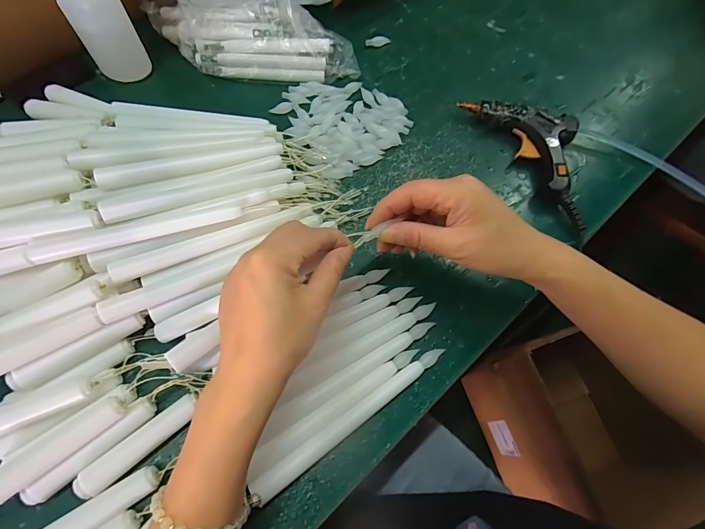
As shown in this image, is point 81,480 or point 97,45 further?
point 97,45

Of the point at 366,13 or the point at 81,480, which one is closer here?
the point at 81,480

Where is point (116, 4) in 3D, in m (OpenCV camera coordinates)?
(-0.225, -0.248, 0.355)

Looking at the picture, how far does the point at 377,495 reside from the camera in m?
0.453

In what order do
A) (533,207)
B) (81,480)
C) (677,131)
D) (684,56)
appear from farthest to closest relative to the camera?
(684,56)
(677,131)
(533,207)
(81,480)

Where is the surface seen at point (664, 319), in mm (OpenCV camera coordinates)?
(223, 39, 266)

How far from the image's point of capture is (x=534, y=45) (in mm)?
463

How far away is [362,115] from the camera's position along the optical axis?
0.398 m

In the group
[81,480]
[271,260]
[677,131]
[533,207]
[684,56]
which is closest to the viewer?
[271,260]

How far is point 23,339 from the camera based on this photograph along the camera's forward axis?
269 mm

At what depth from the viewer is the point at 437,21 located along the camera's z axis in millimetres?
475

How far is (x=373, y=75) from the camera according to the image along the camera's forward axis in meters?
0.432

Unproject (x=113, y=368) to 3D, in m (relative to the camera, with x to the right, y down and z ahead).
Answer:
(-0.182, 0.080, 0.284)

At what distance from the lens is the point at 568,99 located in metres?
0.436

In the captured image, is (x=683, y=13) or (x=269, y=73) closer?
(x=269, y=73)

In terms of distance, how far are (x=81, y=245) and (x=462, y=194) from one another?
0.281 meters

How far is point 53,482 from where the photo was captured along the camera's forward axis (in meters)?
0.251

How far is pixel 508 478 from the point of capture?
0.906 m

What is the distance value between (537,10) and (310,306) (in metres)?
0.515

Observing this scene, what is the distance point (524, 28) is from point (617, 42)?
0.403 feet

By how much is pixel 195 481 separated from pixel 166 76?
0.406 m

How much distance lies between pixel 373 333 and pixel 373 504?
274mm

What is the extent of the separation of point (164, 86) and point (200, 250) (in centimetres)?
22.2
